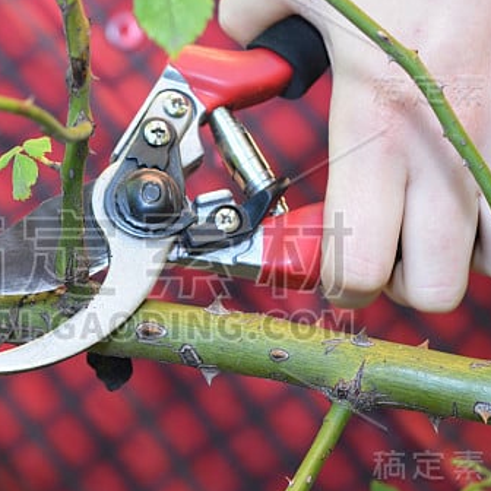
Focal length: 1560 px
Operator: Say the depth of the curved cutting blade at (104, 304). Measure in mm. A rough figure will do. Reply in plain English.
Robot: Roughly 427 mm.
